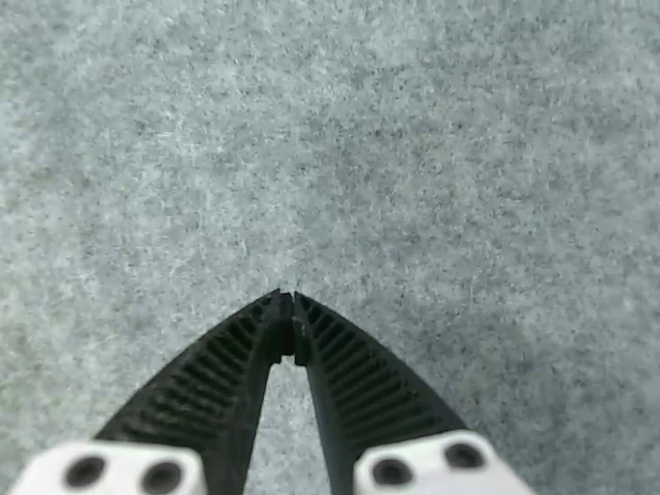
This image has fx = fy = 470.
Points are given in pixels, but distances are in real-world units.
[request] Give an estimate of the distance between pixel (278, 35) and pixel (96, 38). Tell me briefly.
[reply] The distance separating pixel (278, 35) and pixel (96, 38) is roughly 5.5 cm.
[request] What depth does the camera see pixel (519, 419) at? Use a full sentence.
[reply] From the viewpoint of this photo, pixel (519, 419) is 14.5 cm away.
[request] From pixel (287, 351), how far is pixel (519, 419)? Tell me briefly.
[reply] The distance from pixel (287, 351) to pixel (519, 419) is 7.8 cm.
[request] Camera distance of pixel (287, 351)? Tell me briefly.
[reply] The range from the camera to pixel (287, 351) is 12.3 cm.
